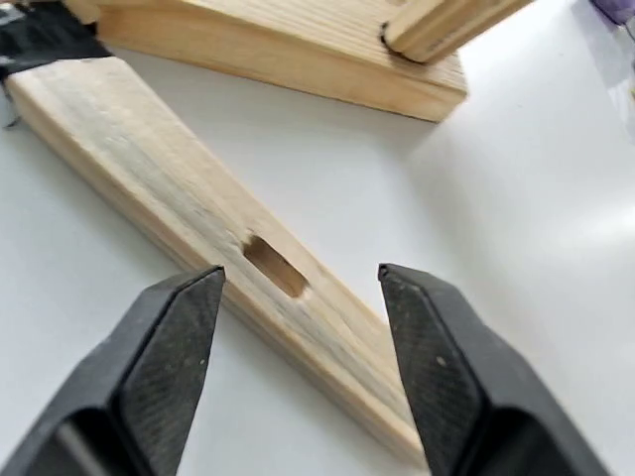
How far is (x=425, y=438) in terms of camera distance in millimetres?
68

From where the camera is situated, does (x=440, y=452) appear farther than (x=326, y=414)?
No

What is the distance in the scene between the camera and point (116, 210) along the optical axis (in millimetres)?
107

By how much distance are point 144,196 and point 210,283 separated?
3.8cm

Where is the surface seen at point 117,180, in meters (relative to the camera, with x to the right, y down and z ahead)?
(-0.060, -0.023, 0.094)

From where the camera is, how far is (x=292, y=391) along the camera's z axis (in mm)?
116

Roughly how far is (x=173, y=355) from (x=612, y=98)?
62.1 centimetres

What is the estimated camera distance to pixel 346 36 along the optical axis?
15.2cm

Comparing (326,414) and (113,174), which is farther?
(326,414)

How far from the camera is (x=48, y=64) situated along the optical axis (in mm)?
94

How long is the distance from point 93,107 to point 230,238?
0.195ft

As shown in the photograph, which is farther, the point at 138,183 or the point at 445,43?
the point at 445,43

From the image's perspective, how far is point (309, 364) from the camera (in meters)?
0.111

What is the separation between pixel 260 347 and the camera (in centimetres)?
11.6

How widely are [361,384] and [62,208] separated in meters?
0.121

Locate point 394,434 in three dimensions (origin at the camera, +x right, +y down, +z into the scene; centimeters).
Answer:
(3.3, 7.0, 11.7)

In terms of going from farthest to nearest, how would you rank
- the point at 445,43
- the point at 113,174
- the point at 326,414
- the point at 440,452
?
the point at 445,43 → the point at 326,414 → the point at 113,174 → the point at 440,452

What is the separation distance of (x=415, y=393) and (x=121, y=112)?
0.123 m

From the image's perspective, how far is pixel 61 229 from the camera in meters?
0.099

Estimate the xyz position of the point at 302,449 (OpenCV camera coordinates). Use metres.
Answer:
(-0.002, 0.072, 0.112)

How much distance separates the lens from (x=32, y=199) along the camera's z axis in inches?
3.84

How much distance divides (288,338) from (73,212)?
0.277 feet

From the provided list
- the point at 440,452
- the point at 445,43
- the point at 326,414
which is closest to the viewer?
the point at 440,452
